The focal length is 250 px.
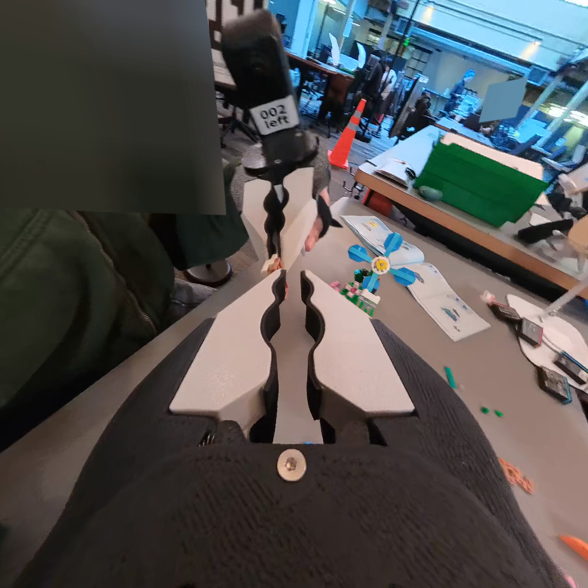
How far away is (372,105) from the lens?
4465 millimetres

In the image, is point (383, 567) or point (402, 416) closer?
point (383, 567)

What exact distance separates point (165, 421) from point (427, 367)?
75 millimetres

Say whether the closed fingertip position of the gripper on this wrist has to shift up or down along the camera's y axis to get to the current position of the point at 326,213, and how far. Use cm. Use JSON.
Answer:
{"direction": "up", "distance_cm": 6.0}

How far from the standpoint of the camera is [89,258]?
0.705 ft

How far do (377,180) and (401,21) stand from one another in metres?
6.91

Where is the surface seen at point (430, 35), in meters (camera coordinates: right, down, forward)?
(2.710, -5.132, 4.890)

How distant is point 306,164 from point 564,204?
772mm

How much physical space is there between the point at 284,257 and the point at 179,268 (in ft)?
0.96

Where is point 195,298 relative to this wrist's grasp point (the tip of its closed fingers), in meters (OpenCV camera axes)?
(-0.179, 0.022, 0.297)

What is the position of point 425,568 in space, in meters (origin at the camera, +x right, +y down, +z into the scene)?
(0.020, 0.043, 0.038)

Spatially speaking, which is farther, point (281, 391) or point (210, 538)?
point (281, 391)

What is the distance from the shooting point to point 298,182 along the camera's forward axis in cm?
20.2

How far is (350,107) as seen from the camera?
159.69 inches

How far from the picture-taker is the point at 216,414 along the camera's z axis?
0.06 m

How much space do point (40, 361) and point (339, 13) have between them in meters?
7.33

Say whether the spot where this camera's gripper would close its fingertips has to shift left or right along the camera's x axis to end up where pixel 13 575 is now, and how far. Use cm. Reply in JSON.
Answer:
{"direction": "left", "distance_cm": 18.0}

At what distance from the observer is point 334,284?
0.43m

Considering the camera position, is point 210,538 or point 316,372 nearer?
point 210,538

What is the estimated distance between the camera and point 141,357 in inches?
10.64

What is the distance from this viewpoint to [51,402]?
22.7cm

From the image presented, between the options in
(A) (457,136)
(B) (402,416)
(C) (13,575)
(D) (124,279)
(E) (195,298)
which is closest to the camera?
(B) (402,416)

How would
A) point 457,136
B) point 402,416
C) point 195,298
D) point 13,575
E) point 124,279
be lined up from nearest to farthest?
point 402,416
point 13,575
point 124,279
point 195,298
point 457,136

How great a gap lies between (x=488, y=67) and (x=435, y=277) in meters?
7.07

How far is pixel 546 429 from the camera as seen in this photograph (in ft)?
1.16

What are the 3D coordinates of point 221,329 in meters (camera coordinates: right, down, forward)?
(-0.027, 0.013, 0.091)

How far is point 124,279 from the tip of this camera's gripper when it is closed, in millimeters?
218
